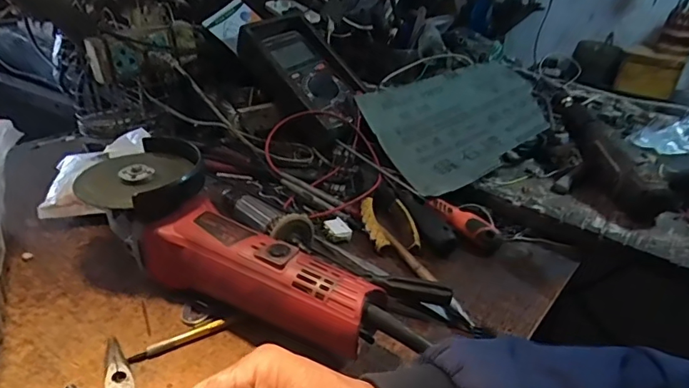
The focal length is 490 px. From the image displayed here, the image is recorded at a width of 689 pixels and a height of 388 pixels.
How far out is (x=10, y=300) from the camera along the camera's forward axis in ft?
1.294

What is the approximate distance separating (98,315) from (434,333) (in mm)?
277

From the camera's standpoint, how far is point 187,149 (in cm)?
45.1

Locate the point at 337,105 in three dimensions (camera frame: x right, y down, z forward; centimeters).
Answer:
(-1.0, -12.0, 66.4)

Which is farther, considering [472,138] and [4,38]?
[4,38]

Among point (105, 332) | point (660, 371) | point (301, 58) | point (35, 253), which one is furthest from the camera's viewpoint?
point (301, 58)

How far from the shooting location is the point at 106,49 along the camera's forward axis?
58.3 centimetres

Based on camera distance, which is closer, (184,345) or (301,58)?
(184,345)

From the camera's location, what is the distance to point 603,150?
57.6 cm

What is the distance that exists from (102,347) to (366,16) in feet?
2.380

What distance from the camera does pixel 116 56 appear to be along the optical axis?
593mm

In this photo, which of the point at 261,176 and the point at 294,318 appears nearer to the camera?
the point at 294,318

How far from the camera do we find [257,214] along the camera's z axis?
48.3cm

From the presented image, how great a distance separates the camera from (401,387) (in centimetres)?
27.2

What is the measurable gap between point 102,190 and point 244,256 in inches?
5.31

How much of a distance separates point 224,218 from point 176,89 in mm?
377

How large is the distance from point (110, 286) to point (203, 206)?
0.112 m

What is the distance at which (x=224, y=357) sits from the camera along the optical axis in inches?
14.67

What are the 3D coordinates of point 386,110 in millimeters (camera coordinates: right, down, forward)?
(57, -113, 666)

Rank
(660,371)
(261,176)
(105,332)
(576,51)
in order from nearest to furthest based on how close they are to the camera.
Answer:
(660,371) < (105,332) < (261,176) < (576,51)

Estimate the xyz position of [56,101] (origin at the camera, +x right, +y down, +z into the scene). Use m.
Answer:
(-0.533, -0.171, 0.907)

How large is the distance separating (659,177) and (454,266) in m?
0.257

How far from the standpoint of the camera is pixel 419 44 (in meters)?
0.835
